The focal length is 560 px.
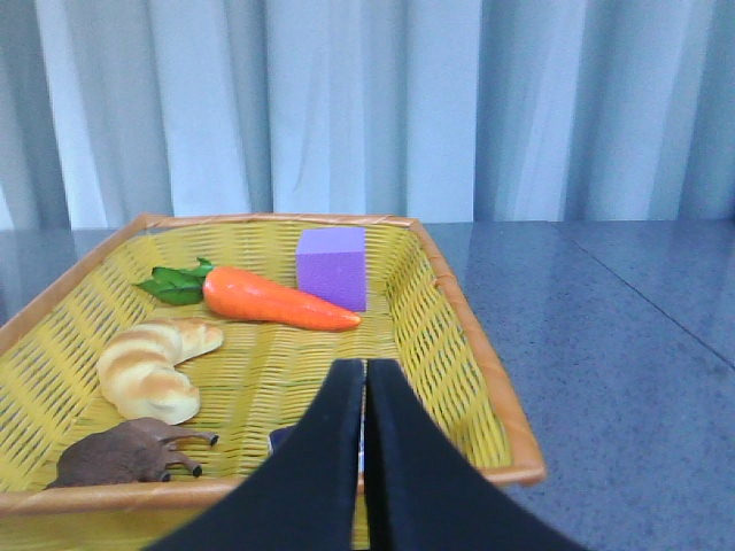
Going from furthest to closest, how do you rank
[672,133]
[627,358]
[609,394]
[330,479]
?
[672,133] → [627,358] → [609,394] → [330,479]

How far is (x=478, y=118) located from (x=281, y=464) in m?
0.718

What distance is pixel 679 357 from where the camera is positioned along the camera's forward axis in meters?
0.443

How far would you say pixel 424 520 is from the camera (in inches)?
2.43

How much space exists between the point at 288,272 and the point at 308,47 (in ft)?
0.952

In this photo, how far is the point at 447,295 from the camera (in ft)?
1.321

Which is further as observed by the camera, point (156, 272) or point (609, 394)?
point (156, 272)

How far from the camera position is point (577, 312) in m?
0.517

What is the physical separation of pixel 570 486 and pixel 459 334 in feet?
0.341

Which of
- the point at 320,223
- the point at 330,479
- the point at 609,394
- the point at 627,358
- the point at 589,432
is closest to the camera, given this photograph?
the point at 330,479

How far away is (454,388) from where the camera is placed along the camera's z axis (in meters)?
0.325

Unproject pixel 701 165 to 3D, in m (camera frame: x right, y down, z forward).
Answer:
(0.444, -0.132, 0.765)

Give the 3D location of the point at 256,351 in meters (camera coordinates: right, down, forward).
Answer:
(-0.090, 0.069, 0.441)

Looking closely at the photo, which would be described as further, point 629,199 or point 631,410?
point 629,199

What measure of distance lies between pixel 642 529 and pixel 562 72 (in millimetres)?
553

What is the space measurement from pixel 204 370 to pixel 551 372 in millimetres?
258

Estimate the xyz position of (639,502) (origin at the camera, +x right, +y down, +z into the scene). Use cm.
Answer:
(14.4, 12.9, 30.7)

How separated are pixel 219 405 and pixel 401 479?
0.331 metres

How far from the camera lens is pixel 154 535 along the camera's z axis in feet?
0.752

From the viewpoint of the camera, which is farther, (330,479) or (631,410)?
(631,410)

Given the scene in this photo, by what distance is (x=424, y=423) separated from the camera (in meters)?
0.088

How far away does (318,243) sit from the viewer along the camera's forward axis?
1.647ft

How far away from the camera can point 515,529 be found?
61mm
